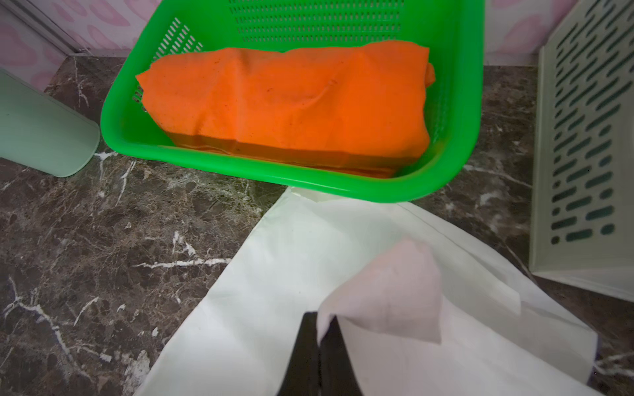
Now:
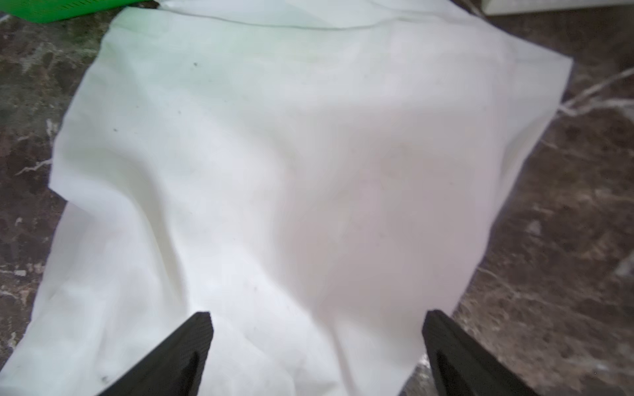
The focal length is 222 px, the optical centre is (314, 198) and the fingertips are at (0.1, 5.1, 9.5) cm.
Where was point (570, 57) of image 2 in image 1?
[596, 330]
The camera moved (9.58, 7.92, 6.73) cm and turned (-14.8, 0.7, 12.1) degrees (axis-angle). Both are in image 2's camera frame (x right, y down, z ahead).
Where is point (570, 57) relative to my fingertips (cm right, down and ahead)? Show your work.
Same point in image 1: (596, 330)
Lens distortion: small, but non-square pixels can throw off triangulation
Estimated depth ≈ 13.2 cm
Right of the camera ≈ 15.3 cm
Down from the camera ≈ -7.9 cm
From the fingertips = (right, down, depth) - fingertips = (15.3, -7.9, 13.2) - (0.1, 5.1, 9.5) = (15.2, -13.0, 3.7) cm
If I closed now, would that point be between the fingertips? no
